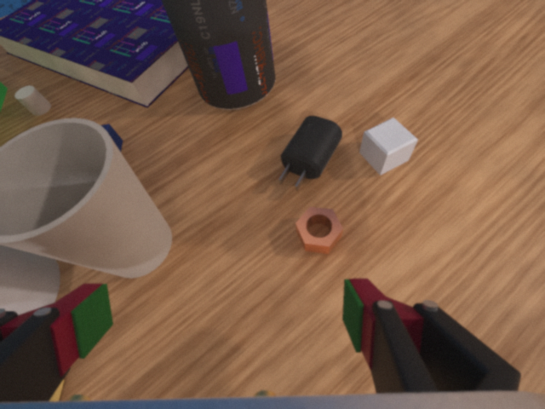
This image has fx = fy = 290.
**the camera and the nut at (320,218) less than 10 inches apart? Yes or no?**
Yes.

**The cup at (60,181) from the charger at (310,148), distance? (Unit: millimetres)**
153

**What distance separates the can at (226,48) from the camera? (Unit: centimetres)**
20.7

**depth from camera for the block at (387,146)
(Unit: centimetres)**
18.9

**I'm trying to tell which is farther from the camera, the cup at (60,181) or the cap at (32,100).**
cap

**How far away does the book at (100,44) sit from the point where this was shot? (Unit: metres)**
0.287

